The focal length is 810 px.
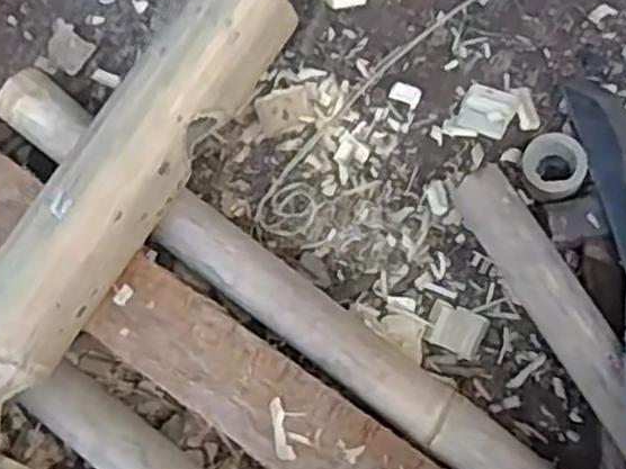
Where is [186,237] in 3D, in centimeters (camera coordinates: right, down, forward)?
(-8.9, 0.3, 59.3)

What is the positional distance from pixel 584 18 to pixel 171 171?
1.163ft

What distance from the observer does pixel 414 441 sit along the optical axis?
1.817 ft

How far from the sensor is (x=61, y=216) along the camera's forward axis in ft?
1.75

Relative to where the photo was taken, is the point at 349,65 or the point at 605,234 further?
the point at 349,65

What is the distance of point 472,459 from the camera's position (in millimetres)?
534

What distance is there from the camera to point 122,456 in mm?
562

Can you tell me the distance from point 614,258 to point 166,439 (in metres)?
0.35

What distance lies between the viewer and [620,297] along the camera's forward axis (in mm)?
558

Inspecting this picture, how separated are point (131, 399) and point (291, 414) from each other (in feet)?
0.45

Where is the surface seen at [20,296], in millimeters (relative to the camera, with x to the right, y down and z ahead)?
(-180, 39, 523)

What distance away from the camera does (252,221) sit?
0.64 m

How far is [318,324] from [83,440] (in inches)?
7.01

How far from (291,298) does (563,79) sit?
0.28m

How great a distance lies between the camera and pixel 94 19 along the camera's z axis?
703 mm

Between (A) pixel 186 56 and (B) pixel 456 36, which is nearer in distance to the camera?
(A) pixel 186 56

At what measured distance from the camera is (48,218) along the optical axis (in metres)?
0.53

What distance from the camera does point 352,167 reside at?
2.119 feet

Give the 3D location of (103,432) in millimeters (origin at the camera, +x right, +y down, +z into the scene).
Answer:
(-142, 136, 567)

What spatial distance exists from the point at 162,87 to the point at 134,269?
0.13m
